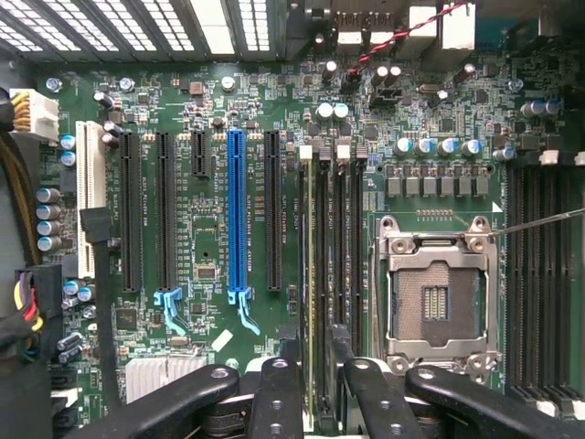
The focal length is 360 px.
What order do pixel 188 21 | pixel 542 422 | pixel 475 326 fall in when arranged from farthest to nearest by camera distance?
1. pixel 475 326
2. pixel 188 21
3. pixel 542 422

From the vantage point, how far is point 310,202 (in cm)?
20.7

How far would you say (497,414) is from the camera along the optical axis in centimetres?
8.1

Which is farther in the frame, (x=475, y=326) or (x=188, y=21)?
(x=475, y=326)

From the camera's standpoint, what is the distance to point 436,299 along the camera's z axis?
0.699ft

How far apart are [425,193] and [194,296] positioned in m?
0.147

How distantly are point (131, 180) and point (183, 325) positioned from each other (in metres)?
0.089

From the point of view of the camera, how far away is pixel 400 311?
8.32 inches

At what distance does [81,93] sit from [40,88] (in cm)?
2.4

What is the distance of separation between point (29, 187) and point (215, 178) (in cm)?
10.1

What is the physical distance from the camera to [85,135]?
195 millimetres

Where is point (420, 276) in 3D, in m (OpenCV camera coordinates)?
(0.075, 0.031, 0.211)

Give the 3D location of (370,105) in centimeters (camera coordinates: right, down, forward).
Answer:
(4.6, -6.9, 21.0)

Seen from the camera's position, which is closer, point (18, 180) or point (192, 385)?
point (192, 385)

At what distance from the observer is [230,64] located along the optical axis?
0.210 metres

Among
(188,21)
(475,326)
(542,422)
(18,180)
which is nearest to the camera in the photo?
(542,422)

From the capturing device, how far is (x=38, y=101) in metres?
0.188

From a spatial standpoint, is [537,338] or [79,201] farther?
[537,338]

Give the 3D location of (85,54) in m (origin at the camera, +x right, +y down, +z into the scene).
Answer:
(-0.114, -0.094, 0.197)

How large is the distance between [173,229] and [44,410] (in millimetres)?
112

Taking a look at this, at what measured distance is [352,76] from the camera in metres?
0.194

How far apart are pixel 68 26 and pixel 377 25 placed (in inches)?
6.17

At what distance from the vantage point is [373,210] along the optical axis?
213mm
